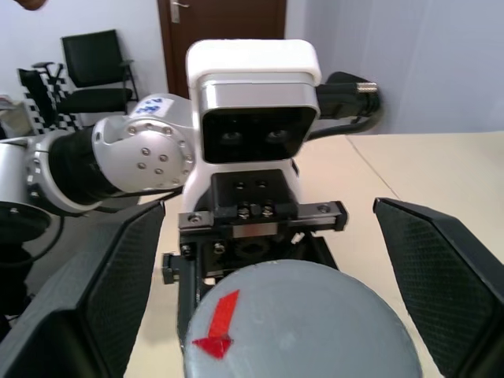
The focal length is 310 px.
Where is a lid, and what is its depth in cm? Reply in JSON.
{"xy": [295, 322], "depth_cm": 6.8}
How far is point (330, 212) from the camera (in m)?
0.144
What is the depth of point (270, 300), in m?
0.072
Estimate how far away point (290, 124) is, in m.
0.119
